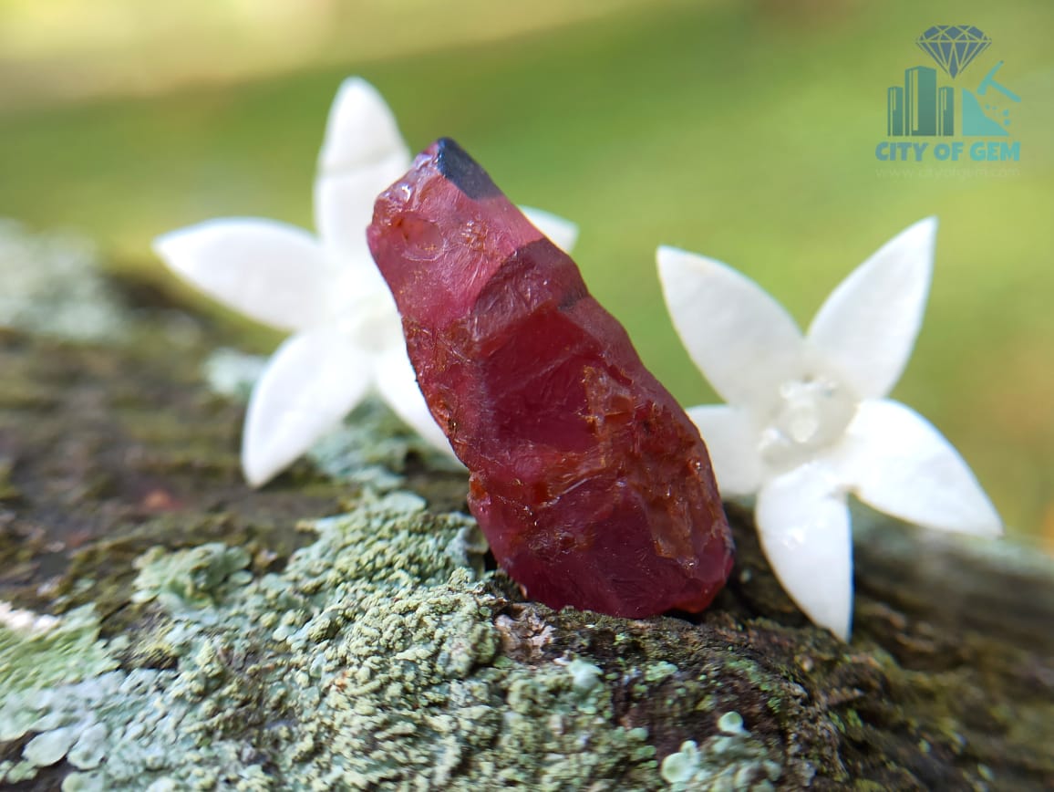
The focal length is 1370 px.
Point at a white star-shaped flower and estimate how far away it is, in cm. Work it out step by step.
Location: (822, 414)
Opposite edges: (728, 265), (848, 636)
Size in the image = √((848 − 728)² + (636 − 265)²) = 390 px
True size ≈ 1.4 cm
Distance from the camera = focal length × true size / size in the image = 1370 × 1.4 / 390 = 4.9 cm
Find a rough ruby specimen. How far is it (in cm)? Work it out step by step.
Location: (546, 405)
Opposite edges: (407, 173), (673, 608)
Size in the image = √((673 − 407)² + (608 − 173)²) = 510 px
True size ≈ 1.7 cm
Distance from the camera = focal length × true size / size in the image = 1370 × 1.7 / 510 = 4.6 cm
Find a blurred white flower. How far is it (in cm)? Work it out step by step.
Location: (322, 292)
Opposite edges: (264, 482), (359, 80)
Size in the image = √((359 − 264)² + (482 − 80)²) = 413 px
True size ≈ 1.7 cm
Distance from the camera = focal length × true size / size in the image = 1370 × 1.7 / 413 = 5.6 cm
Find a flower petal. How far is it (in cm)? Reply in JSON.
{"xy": [356, 171], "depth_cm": 5.7}
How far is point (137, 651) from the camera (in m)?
0.047
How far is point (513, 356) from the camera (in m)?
0.044
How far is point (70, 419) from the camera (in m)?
0.064
